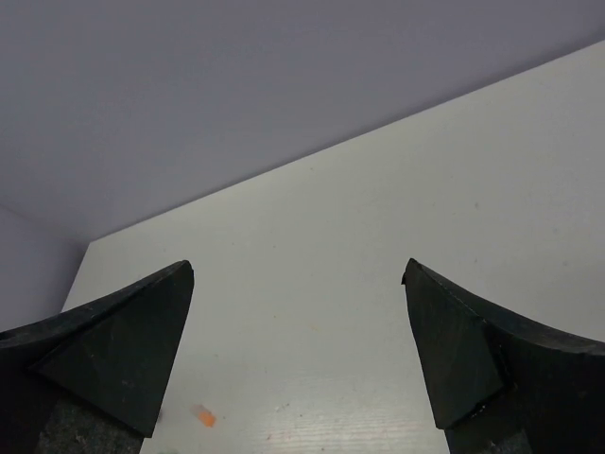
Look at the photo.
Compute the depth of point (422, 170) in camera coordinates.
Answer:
Approximately 531 mm.
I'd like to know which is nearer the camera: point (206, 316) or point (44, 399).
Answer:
Point (44, 399).
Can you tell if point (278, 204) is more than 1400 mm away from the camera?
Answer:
No.
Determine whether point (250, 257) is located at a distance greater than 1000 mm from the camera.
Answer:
No.
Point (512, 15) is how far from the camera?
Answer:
Approximately 479 mm.
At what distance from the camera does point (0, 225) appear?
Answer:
Approximately 824 mm.
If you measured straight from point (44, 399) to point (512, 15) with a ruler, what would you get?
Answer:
Approximately 601 mm.
